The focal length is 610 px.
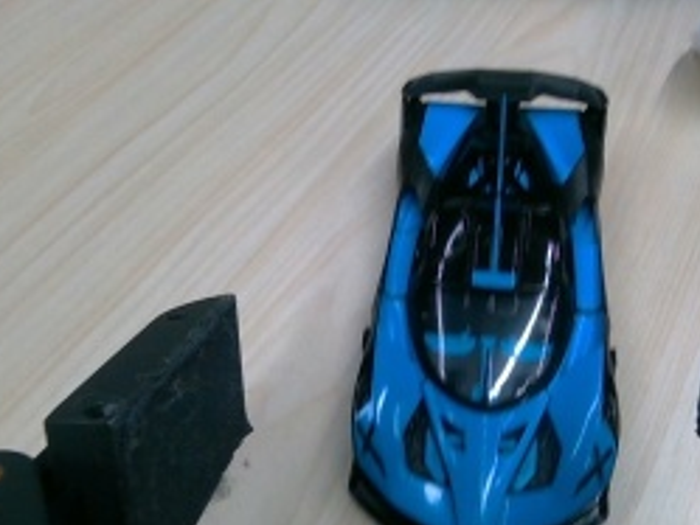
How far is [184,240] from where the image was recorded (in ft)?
0.730

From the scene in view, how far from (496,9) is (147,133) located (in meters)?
0.164

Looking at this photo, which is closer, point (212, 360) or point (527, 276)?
point (212, 360)

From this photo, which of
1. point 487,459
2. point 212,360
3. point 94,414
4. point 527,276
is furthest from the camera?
point 527,276

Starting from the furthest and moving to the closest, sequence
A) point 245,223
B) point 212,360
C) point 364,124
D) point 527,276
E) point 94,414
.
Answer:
1. point 364,124
2. point 245,223
3. point 527,276
4. point 212,360
5. point 94,414

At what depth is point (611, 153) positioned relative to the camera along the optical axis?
0.728 feet

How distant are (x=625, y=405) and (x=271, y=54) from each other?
0.208 meters

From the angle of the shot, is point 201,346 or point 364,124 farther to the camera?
point 364,124

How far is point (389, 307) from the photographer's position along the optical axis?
6.56 inches

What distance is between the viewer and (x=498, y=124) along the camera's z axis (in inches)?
7.58

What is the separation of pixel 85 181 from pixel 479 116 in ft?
0.496

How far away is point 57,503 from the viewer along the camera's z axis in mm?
69

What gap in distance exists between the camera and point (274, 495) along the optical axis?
6.50 inches

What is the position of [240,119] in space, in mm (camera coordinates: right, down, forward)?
(-43, -58, 256)

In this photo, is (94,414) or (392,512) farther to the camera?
(392,512)

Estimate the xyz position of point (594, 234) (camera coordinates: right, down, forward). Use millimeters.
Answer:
(71, -8, 172)

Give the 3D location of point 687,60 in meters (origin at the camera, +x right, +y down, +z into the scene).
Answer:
(0.143, -0.086, 0.247)

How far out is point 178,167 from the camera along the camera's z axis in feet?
0.802

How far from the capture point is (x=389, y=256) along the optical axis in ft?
0.583

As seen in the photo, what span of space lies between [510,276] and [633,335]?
0.048 metres

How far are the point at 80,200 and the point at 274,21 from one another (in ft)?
0.405

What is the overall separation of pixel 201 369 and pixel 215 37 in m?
0.241

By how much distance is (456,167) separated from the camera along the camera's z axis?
18.8cm
